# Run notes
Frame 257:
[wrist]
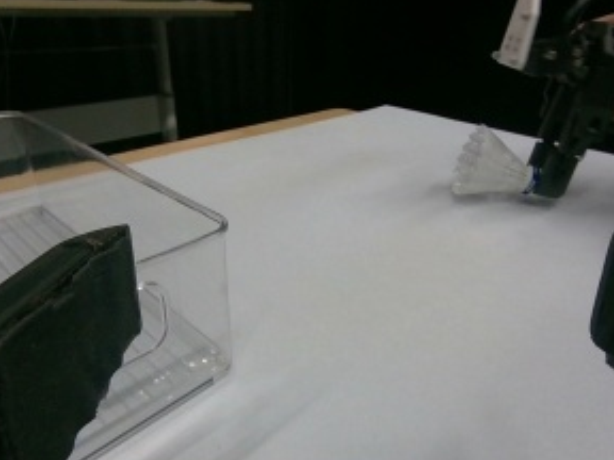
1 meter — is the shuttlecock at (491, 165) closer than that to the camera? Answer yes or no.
Yes.

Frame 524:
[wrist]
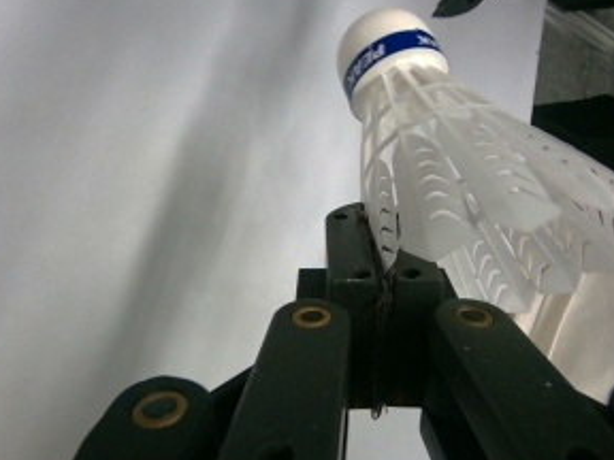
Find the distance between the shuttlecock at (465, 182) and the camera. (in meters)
About 0.083 meters.

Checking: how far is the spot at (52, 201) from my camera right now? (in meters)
About 0.171 meters.

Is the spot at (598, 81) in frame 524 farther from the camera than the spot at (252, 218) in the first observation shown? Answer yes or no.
Yes.

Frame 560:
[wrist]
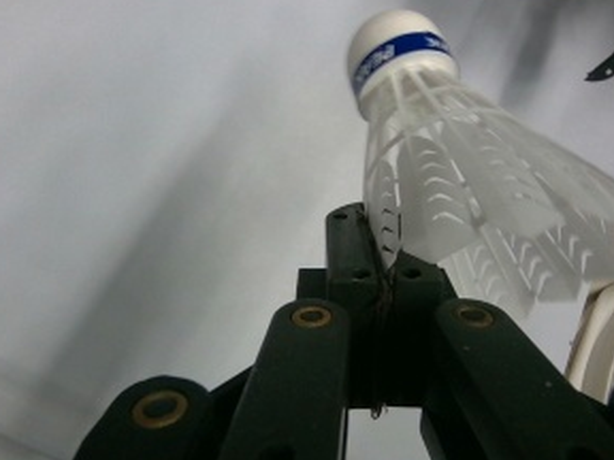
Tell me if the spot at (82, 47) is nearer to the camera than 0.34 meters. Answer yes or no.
Yes.

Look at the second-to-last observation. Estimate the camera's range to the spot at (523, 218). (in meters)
About 0.078 meters.

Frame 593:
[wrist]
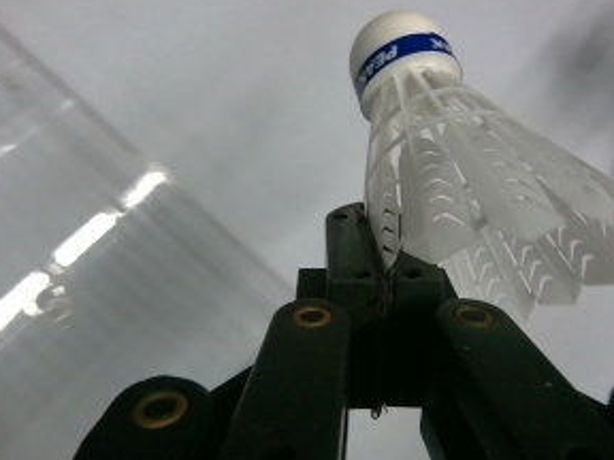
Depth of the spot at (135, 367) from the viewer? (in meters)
About 0.251 meters.

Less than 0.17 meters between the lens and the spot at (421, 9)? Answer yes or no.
No.

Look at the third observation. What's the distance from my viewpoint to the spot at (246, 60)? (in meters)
About 0.255 meters.

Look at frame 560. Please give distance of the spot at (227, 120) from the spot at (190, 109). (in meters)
About 0.019 meters.

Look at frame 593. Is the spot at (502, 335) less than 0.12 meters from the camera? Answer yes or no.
Yes.

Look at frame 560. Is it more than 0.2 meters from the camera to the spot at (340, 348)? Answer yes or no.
No.

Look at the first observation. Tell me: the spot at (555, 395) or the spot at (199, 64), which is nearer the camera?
The spot at (555, 395).

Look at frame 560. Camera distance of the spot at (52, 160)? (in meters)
About 0.219 meters.

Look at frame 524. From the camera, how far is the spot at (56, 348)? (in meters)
About 0.163 meters.

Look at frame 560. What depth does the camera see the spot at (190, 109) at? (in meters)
About 0.241 meters.

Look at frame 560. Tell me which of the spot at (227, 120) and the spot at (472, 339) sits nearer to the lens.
The spot at (472, 339).

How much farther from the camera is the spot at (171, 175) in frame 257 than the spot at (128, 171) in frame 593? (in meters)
0.172 meters.

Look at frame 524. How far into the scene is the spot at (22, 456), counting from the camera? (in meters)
About 0.154 meters.

